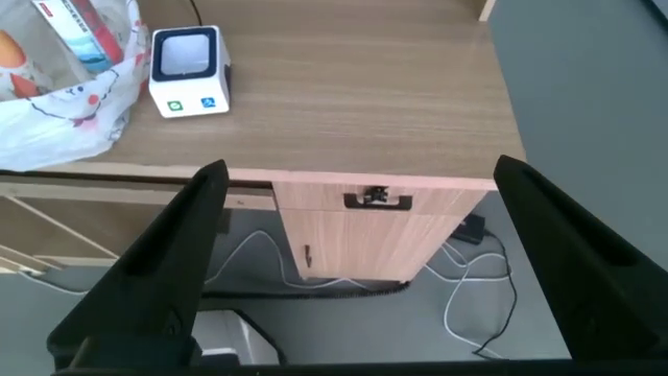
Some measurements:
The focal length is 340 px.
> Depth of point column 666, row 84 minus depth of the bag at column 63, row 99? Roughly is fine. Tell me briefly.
About 1120mm.
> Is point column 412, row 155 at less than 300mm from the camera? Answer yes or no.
No
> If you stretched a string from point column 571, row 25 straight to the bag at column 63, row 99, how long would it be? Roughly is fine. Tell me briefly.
Close to 2139mm.
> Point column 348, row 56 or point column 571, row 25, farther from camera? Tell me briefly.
Point column 571, row 25 is farther.
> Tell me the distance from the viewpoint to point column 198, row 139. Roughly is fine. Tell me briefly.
Around 437mm.
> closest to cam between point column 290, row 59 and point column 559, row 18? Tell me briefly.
Point column 290, row 59 is closest.
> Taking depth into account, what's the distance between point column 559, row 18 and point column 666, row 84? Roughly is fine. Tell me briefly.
Just about 566mm.
